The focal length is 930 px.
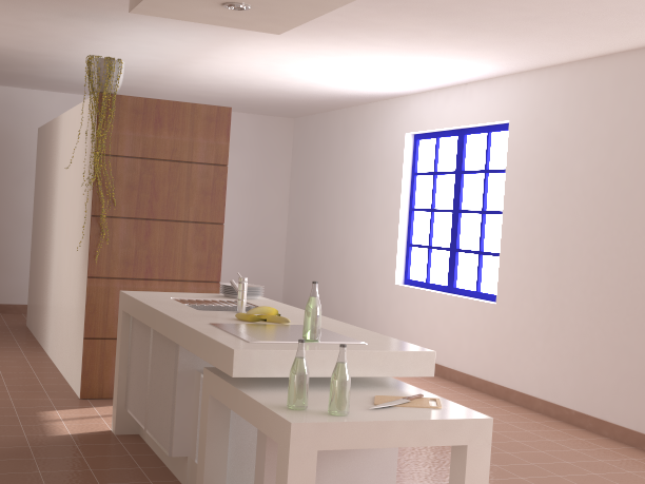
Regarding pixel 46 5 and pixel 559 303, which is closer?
pixel 46 5

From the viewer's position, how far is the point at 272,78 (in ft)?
27.3

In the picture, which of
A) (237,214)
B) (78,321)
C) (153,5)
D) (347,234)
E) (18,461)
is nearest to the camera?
(18,461)

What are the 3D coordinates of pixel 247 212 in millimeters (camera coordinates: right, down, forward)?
(-921, -361, 11418)

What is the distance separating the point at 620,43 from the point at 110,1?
3152mm

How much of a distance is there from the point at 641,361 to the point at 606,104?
5.60ft

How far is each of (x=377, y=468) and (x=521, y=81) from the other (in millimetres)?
4358

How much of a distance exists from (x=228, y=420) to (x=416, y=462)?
5.41 ft

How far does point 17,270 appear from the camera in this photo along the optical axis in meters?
10.4

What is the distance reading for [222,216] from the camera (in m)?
6.40

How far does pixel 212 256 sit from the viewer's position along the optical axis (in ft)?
21.0

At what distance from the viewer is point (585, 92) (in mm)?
6438

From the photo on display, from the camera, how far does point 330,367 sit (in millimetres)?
3457

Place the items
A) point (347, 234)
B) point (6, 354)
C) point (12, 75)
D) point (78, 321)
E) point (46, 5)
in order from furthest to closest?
point (347, 234) > point (12, 75) > point (6, 354) > point (78, 321) > point (46, 5)

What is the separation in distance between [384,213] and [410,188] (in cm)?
43

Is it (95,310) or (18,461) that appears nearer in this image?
(18,461)

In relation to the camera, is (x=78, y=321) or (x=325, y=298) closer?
(x=78, y=321)

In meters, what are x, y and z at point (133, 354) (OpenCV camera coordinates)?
(-1.03, 0.61, 5.09)

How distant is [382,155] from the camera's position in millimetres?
9286

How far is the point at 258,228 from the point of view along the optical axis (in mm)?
11488

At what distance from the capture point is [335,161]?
10.3 m

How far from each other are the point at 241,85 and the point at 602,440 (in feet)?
15.8

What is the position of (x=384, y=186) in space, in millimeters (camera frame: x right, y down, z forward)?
(607, -550, 9206)
